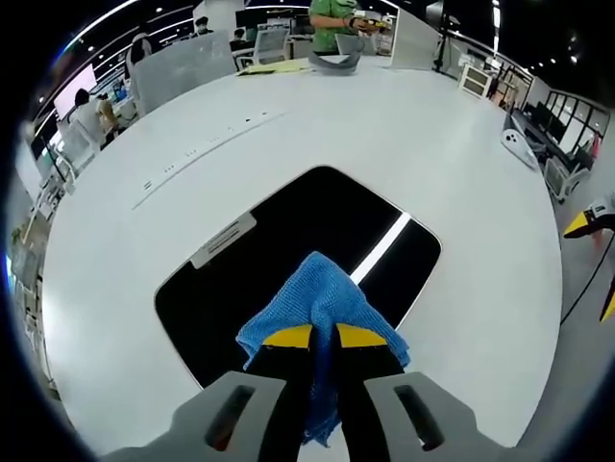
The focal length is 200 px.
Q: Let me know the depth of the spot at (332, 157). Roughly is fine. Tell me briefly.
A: The depth of the spot at (332, 157) is 24 cm.
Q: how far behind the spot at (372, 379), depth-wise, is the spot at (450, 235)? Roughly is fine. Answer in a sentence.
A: Seen from the camera, the spot at (450, 235) lies further off than the spot at (372, 379) by about 12 cm.
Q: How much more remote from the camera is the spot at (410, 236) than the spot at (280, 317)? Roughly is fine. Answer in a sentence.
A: The difference in camera distance, the spot at (410, 236) minus the spot at (280, 317), is 6 cm.
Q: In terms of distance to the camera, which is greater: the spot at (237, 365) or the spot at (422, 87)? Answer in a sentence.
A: Ranking the spot at (237, 365) and the spot at (422, 87) by depth, the farther comes out as the spot at (422, 87).
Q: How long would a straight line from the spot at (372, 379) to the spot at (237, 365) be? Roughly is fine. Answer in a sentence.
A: The estimated distance from the spot at (237, 365) to the spot at (372, 379) is 10 cm.
